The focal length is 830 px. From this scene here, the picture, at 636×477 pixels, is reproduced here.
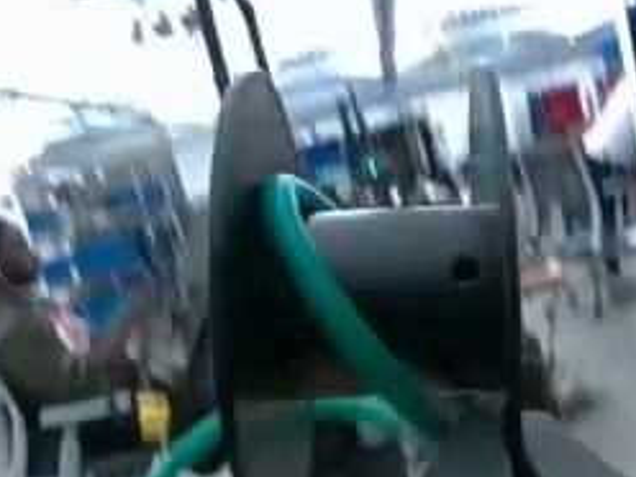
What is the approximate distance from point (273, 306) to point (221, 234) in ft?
0.051

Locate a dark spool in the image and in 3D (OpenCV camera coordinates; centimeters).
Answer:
(385, 309), at (1.0, 1.0, 12.2)

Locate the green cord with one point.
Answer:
(303, 255)

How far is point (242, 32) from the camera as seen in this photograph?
310.9cm

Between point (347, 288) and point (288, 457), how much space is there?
0.092ft

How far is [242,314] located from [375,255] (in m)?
0.021

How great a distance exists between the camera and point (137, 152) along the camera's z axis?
519.8cm

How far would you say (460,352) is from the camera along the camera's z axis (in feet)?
0.390

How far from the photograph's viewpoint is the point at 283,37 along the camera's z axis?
16.314ft

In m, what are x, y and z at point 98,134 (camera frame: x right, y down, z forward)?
(-1.269, -0.603, 5.208)

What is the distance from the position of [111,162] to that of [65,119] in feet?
1.178

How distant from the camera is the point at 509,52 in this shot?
500.2 cm

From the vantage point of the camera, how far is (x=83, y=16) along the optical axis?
5.164m

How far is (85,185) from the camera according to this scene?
521.5 cm

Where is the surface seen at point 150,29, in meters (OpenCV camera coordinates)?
(-0.955, -1.216, 5.161)

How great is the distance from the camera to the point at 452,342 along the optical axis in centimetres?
11.9
